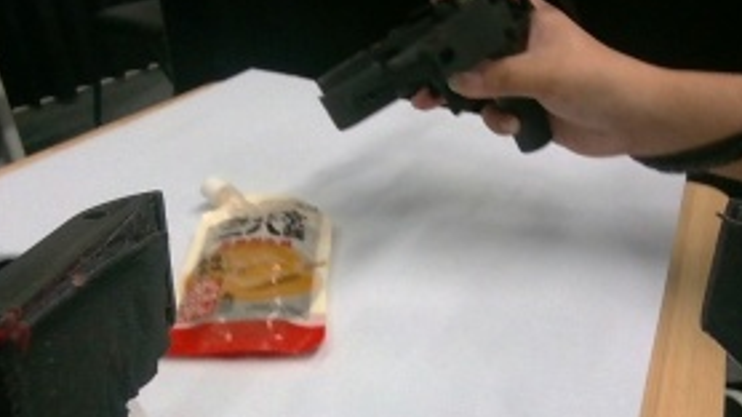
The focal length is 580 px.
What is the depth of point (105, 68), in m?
2.452
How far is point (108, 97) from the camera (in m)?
2.351
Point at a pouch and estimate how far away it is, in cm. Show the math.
Pixel: (252, 273)
Endpoints: (186, 267), (326, 287)
Size in the image = √((326 - 186)² + (287 - 267)²) = 141 px
Physical size ≈ 8.8 cm
Distance = focal length × physical size / size in the image = 580 × 8.8 / 141 = 36.2 cm
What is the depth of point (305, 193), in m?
0.458
